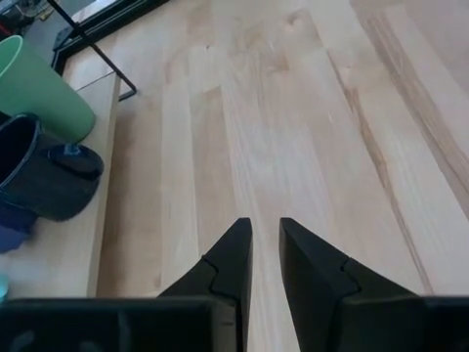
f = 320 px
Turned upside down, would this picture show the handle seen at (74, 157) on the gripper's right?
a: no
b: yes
b
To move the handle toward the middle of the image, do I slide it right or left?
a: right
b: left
a
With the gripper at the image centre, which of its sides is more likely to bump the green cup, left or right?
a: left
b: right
a
